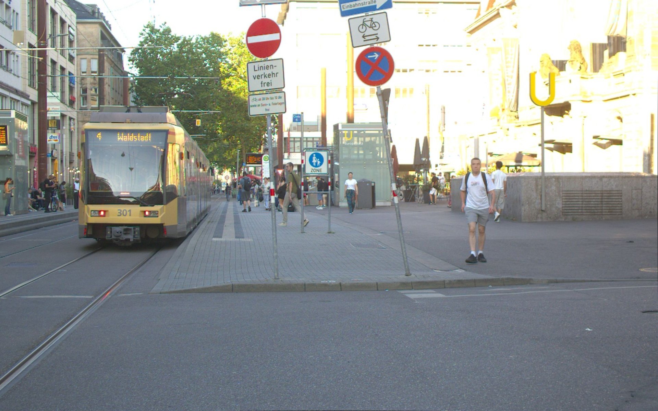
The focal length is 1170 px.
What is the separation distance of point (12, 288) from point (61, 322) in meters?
4.47

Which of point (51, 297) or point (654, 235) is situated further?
point (654, 235)

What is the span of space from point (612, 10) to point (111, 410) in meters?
63.1

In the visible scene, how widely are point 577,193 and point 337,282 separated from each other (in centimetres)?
2037

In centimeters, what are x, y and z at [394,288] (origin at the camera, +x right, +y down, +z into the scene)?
(94, 120, 1635)

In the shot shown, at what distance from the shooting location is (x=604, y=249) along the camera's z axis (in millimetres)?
24099

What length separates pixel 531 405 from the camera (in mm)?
8032

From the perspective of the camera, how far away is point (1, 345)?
11.2 metres

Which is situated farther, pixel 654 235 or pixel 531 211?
pixel 531 211

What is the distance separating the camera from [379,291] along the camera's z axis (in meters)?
16.3

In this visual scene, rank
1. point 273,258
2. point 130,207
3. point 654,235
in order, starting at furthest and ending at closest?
1. point 654,235
2. point 130,207
3. point 273,258

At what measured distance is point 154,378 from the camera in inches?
361

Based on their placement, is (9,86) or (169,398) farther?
(9,86)

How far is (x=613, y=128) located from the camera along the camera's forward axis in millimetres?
68009

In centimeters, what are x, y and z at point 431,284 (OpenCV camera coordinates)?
(147, 115, 1651)

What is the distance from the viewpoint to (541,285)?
56.7 ft

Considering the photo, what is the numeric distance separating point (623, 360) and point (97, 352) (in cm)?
471

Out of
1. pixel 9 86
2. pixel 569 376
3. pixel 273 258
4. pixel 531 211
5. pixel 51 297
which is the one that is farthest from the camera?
pixel 9 86

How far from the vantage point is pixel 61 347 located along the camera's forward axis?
11100 mm

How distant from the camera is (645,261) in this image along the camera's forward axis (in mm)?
21387

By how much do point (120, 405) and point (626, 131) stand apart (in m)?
61.6

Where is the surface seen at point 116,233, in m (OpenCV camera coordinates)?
(-4.97, 0.76, 27.66)

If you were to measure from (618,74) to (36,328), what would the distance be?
5883 cm
